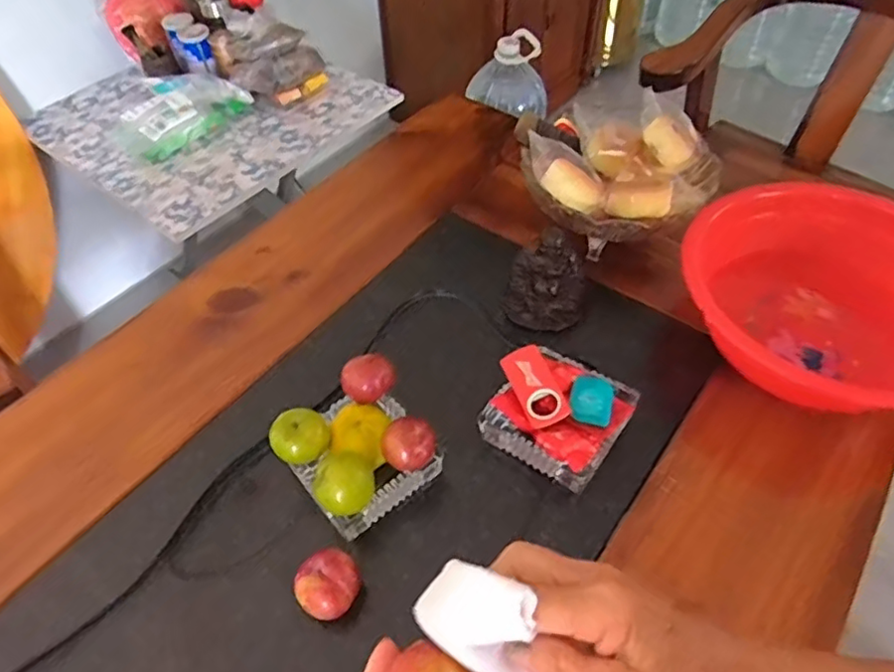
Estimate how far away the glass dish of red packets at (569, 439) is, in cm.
63.4
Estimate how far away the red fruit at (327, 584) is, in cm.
54.2
